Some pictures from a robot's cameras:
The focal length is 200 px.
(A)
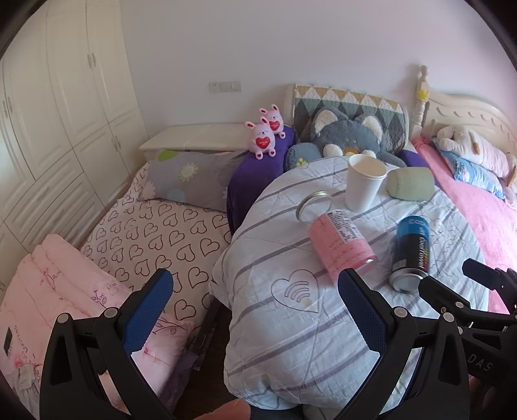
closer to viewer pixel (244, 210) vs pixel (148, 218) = pixel (244, 210)
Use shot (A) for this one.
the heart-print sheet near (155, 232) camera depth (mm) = 920
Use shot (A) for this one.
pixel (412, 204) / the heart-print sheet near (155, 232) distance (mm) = 1039
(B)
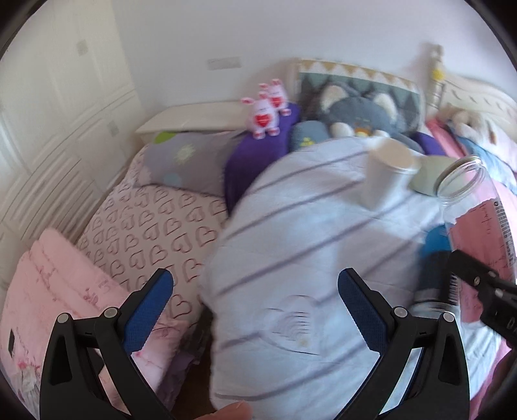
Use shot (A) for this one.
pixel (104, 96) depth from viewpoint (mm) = 1100
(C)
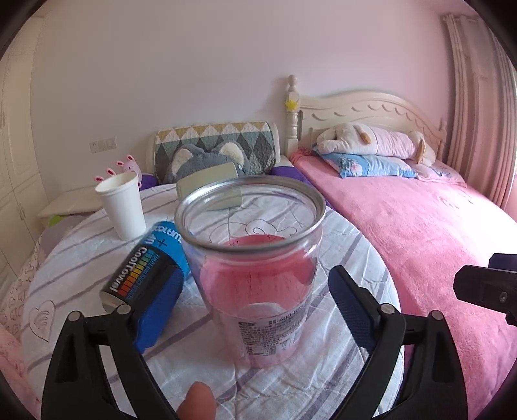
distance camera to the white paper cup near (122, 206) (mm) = 242
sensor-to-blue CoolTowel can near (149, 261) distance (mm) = 155
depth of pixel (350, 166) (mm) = 919
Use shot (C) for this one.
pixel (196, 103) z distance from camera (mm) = 1048
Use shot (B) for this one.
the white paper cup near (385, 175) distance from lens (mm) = 201
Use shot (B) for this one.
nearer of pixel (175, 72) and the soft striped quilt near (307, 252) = soft striped quilt near (307, 252)
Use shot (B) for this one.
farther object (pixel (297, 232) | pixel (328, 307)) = pixel (297, 232)
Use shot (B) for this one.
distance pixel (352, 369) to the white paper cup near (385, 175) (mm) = 221
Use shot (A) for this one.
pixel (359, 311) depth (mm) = 79
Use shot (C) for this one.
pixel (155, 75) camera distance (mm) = 912
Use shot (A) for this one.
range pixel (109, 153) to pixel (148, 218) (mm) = 932
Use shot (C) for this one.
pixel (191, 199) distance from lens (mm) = 95
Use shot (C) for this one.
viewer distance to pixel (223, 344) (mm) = 144
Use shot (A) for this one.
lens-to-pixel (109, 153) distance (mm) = 1345
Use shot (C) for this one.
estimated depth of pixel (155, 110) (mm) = 1033
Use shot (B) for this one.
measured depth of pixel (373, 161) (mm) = 207
